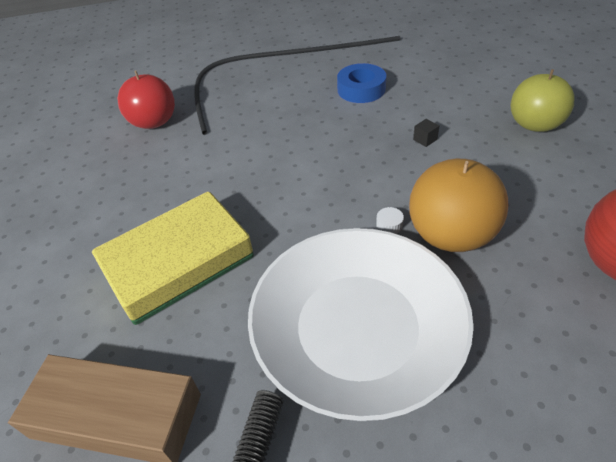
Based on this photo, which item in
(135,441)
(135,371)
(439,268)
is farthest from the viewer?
(439,268)

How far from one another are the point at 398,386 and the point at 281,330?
0.09 metres

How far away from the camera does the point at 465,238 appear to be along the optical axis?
0.38m

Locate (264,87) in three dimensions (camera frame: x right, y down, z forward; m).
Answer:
(-0.055, -0.183, 0.619)

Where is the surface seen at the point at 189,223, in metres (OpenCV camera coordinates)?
(-0.103, -0.006, 0.423)

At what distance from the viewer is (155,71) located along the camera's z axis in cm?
66.5

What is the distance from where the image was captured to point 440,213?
37.5cm

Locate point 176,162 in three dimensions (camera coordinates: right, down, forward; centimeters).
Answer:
(-14.3, -7.5, 52.9)

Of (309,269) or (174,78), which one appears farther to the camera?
(174,78)

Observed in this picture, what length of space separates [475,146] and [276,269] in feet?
0.86

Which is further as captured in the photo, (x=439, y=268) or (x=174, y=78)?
(x=174, y=78)

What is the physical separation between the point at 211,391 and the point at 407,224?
22.2 cm

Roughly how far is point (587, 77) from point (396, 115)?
0.24 meters

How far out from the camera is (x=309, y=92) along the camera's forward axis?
1.983 feet

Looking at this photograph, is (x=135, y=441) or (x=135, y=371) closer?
(x=135, y=441)

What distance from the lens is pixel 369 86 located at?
22.38 inches

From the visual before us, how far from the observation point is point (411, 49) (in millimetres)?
658

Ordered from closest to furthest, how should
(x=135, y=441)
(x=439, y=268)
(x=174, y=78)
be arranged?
(x=135, y=441) → (x=439, y=268) → (x=174, y=78)

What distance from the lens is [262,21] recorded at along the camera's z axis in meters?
0.75

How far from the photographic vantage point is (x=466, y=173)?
14.88 inches

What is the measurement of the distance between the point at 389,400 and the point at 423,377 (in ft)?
0.10

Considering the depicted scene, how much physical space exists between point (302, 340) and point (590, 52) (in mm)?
541

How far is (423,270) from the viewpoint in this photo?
38.7cm
